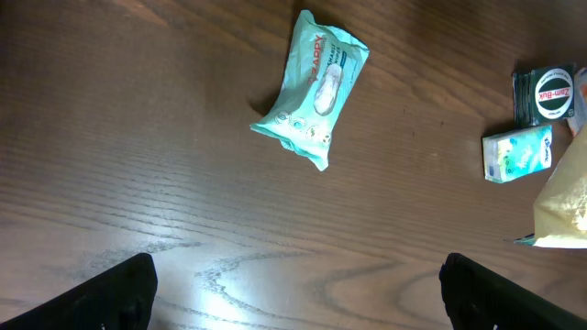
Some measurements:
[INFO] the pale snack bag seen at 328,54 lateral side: right
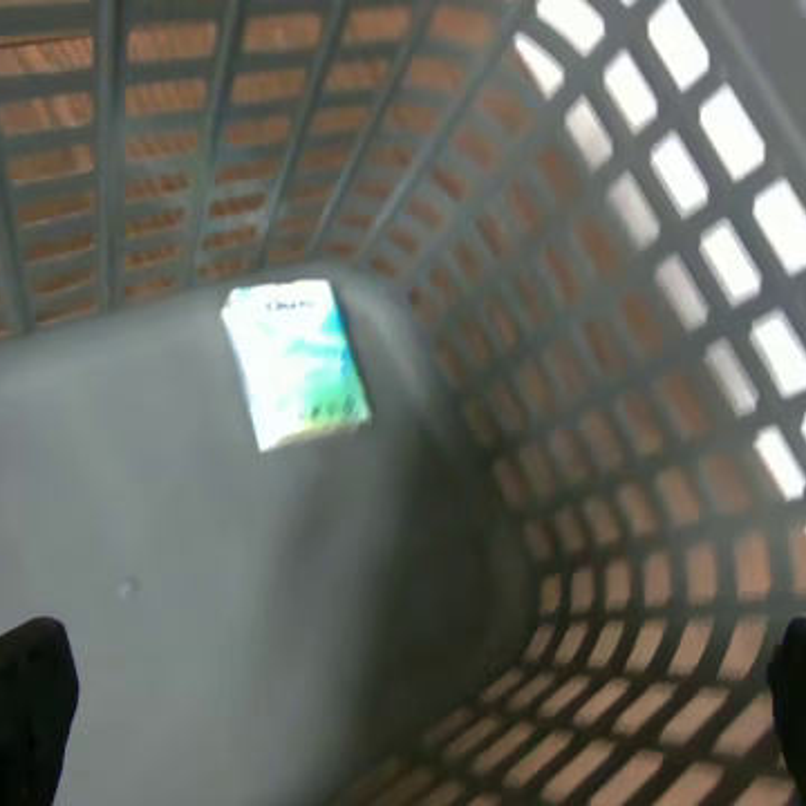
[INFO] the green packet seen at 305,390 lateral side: left
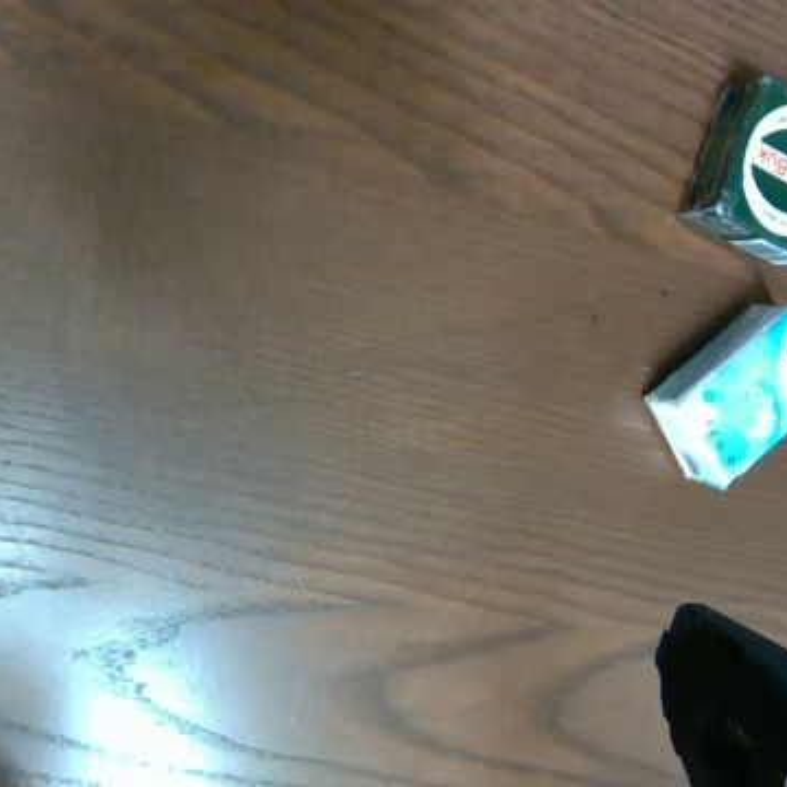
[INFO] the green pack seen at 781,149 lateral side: right
